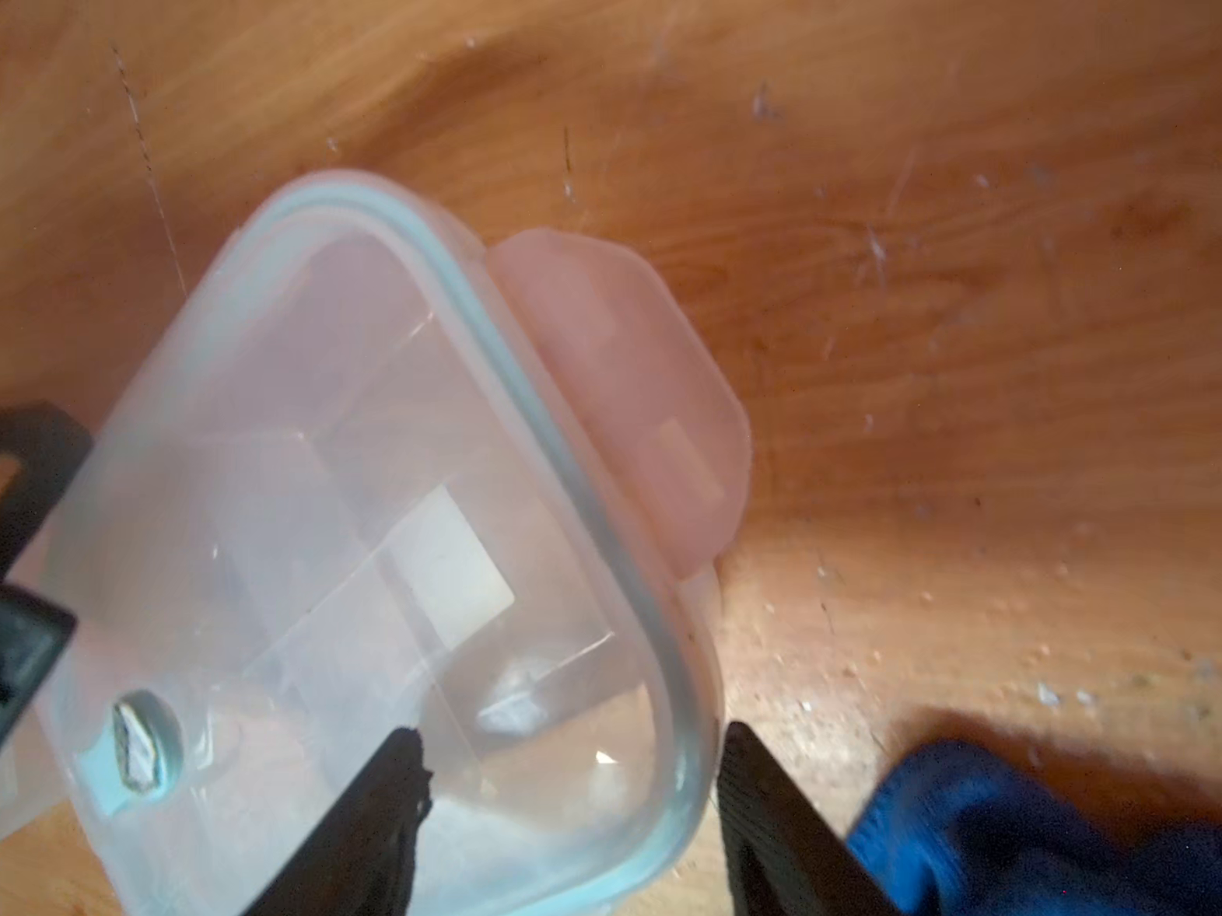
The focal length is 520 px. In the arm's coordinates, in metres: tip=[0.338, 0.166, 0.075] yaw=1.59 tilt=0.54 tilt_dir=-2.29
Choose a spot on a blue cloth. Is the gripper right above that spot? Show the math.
Blue cloth: at (984, 857)
Where the gripper would land: (661, 620)
Offset right in the picture ~ 0.075 m
Offset up in the picture ~ -0.030 m
Picture right, in the arm's axes = (cos(yaw), sin(yaw)) = (cos(1.59), sin(1.59)) = (-0.019, 1.000)
Picture up, in the arm's axes = (-sin(yaw), cos(yaw)) = (-1.000, -0.019)
Move = offset right * picture right + offset up * picture up = 0.075 * (-0.019, 1.000) + (-0.030) * (-1.000, -0.019) = (0.029, 0.076) m
New position = tip + move = (0.338, 0.166) + (0.029, 0.076) = (0.367, 0.242) m
Length of the move = sqrt(0.029**2 + 0.076**2) = 0.081 m
Lined up (within 0.02 m)? 0.081 >= 0.02, so no
